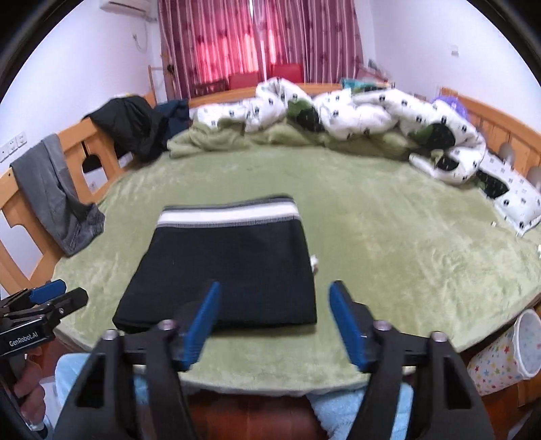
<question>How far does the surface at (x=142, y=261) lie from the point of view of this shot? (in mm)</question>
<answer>358</answer>
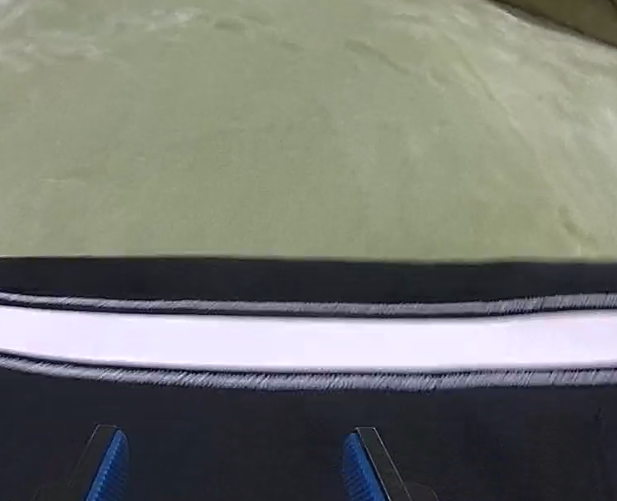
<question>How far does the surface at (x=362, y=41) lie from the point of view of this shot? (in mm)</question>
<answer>489</answer>
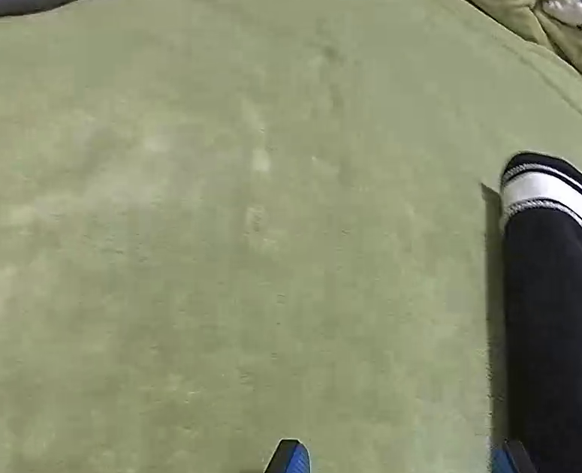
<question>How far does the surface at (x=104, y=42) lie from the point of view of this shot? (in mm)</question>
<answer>266</answer>
